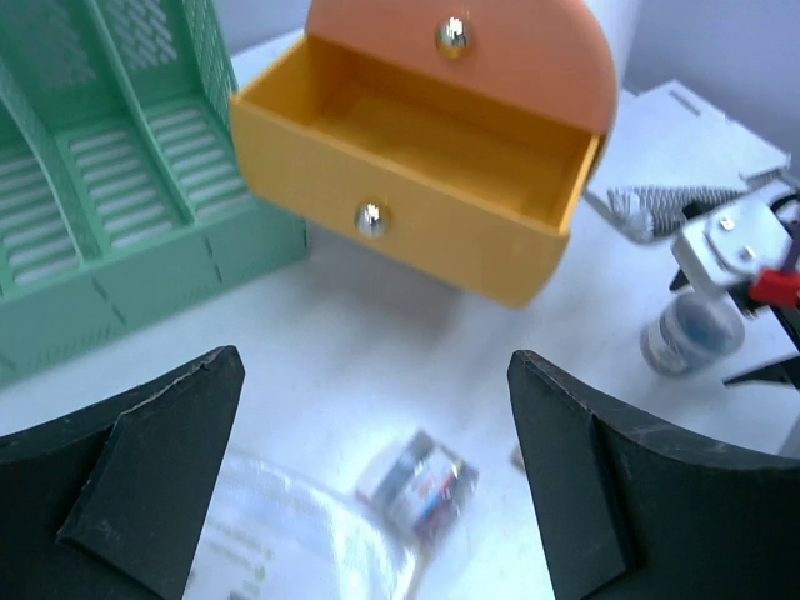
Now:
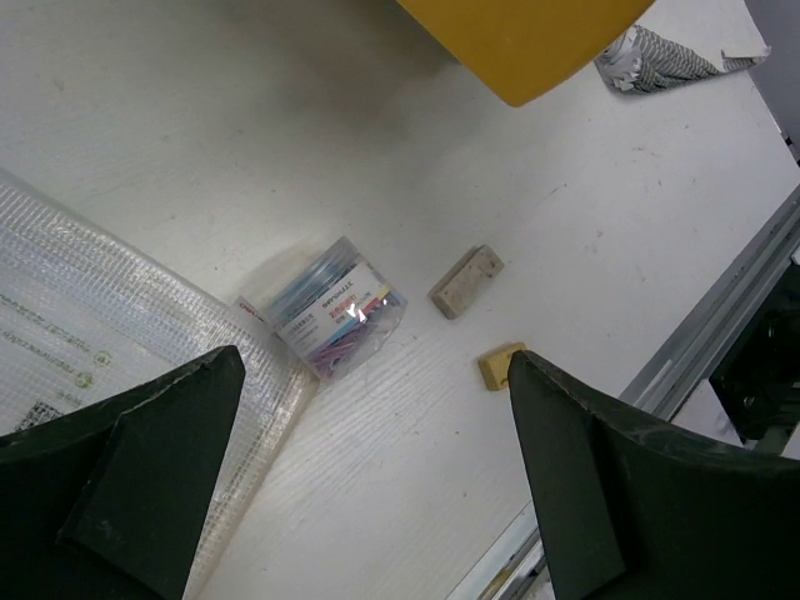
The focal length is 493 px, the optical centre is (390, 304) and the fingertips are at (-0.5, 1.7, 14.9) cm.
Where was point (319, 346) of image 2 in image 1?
[417, 521]
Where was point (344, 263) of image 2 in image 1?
[424, 449]
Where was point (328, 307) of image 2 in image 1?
[416, 487]
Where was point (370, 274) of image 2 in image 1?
[444, 455]
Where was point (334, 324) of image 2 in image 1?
[422, 501]
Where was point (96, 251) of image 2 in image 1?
[260, 475]
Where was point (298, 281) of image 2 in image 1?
[393, 471]
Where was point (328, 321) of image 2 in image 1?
[418, 499]
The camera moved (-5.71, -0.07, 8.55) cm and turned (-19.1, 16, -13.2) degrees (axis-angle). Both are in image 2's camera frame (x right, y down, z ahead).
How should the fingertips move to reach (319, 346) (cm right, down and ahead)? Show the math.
Match in image 1: (417, 521)
Lens distortion: small
Corrected for the turn = (417, 521) rotated by (19.1, -16, 13.2) degrees = (251, 333)
Parallax in x = 251 − 319 = -68 px
Pixels from centre = 251 − 390 = -139 px
Depth = (focal length × move right − pixels from centre × move ahead) / parallax = (493 × (-5.71) − (-139) × 8.55) / (-68) = (-2815.03 − (-1188.45)) / (-68) = -1626.58 / (-68) = 23.9 cm
Right of the camera = (x − centre x) × depth / focal length = (319 − 390) × 23.9 / 493 = -3.4 cm
Down from the camera = (y − centre y) × depth / focal length = (346 − 304) × 23.9 / 493 = 2.0 cm
Offset = (right, down, depth) − fingertips = (-3.4, 2.0, 23.9) − (-0.5, 1.7, 14.9) = (-2.9, 0.3, 9.0) cm
Is that point where the fingertips would close? no
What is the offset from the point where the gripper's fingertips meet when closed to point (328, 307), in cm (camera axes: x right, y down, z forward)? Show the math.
Match in image 1: (416, 487)
Lens distortion: small
Corrected for the turn = (416, 487) rotated by (19.1, -16, 13.2) degrees = (256, 304)
Parallax in x = 256 − 328 = -72 px
Pixels from centre = 256 − 390 = -134 px
Depth = (focal length × move right − pixels from centre × move ahead) / parallax = (493 × (-5.71) − (-134) × 8.55) / (-72) = (-2815.03 − (-1145.7)) / (-72) = -1669.33 / (-72) = 23.2 cm
Right of the camera = (x − centre x) × depth / focal length = (328 − 390) × 23.2 / 493 = -2.9 cm
Down from the camera = (y − centre y) × depth / focal length = (307 − 304) × 23.2 / 493 = 0.1 cm
Offset = (right, down, depth) − fingertips = (-2.9, 0.1, 23.2) − (-0.5, 1.7, 14.9) = (-2.4, -1.6, 8.3) cm
Is that point where the fingertips would close? no
